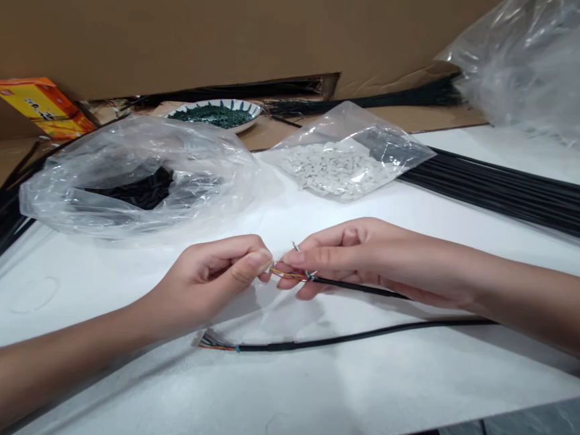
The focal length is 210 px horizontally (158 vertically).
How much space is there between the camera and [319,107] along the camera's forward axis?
443 millimetres

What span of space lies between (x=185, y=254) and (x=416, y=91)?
1.912 ft

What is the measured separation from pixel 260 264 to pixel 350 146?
266mm

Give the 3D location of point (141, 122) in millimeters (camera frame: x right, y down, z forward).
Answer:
(-158, -132, 225)

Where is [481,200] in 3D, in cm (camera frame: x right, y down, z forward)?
(21.6, -2.4, 25.1)

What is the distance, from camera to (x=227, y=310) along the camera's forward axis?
0.175 metres

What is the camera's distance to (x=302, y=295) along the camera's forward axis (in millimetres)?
133

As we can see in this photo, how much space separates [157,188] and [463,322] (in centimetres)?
36.8

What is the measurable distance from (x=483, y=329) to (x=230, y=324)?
0.637ft

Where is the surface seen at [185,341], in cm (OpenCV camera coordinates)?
(-8.1, 12.7, 15.4)

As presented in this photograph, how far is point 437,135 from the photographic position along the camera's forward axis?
37.2cm

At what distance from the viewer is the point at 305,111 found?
0.430 m

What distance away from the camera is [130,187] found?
0.265m

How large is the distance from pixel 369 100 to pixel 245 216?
0.453 metres

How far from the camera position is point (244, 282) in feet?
0.429

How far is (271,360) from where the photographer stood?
0.144 m

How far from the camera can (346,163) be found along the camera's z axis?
0.286 meters

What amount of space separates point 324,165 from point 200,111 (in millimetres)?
332
